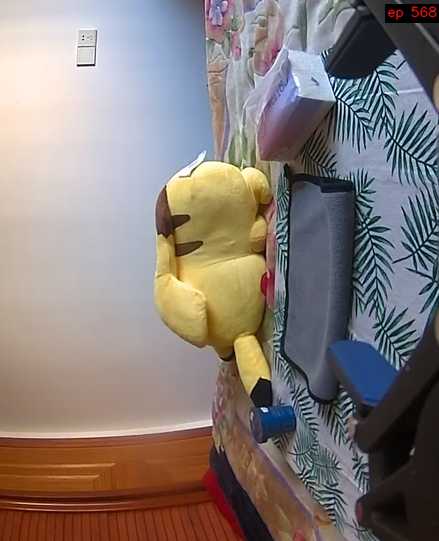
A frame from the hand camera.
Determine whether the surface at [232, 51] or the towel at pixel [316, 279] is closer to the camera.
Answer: the towel at pixel [316, 279]
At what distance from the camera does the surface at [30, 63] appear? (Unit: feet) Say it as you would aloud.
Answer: five feet
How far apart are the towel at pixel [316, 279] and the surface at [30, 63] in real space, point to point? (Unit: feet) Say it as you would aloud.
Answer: five feet
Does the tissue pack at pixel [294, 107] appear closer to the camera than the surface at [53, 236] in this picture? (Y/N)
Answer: Y
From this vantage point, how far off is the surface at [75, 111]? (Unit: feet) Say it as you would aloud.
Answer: five feet
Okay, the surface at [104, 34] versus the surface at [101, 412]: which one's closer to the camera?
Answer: the surface at [104, 34]
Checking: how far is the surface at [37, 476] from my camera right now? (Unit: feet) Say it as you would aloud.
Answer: five feet
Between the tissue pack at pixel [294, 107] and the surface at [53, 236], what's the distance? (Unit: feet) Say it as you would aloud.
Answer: five feet
